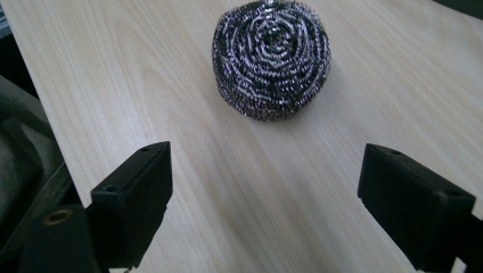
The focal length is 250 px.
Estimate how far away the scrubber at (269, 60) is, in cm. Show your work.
Real span ≈ 5.8 cm
Edge pixels: (212, 60), (329, 60)
Span in pixels = 329 − 212 = 117 px
Distance = focal length × real span / span in pixels = 250 × 5.8 / 117 = 12.4 cm
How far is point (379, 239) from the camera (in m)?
0.129
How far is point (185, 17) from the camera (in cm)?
16.8
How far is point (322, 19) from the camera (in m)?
0.160
